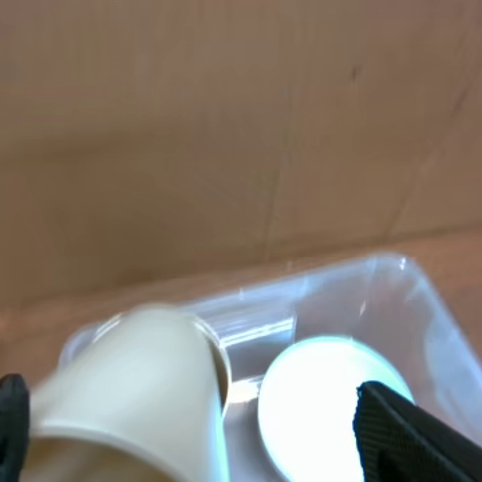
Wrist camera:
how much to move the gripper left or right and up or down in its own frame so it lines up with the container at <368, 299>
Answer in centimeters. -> right: 13.4 and down: 11.4
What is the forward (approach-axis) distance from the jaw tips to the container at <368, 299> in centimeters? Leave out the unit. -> 21.1
